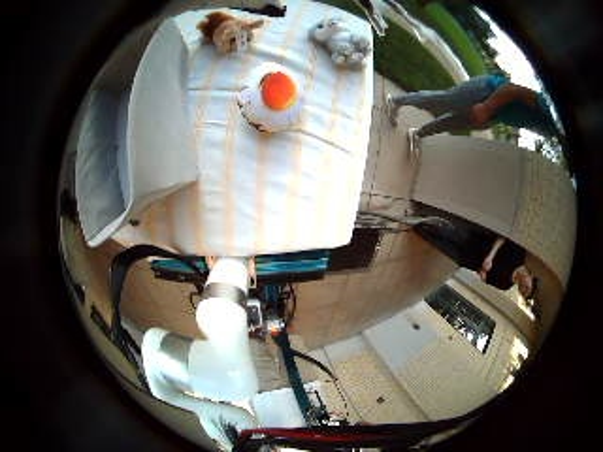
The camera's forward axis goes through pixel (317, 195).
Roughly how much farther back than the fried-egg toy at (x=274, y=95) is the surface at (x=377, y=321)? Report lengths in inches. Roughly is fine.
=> About 82 inches.
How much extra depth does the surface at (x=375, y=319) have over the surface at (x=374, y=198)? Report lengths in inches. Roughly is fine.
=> About 35 inches.
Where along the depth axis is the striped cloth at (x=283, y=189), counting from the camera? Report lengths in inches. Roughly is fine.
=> About 10 inches.
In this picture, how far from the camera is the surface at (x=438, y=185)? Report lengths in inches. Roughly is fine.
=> About 45 inches.
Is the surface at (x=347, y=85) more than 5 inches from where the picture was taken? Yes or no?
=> Yes.
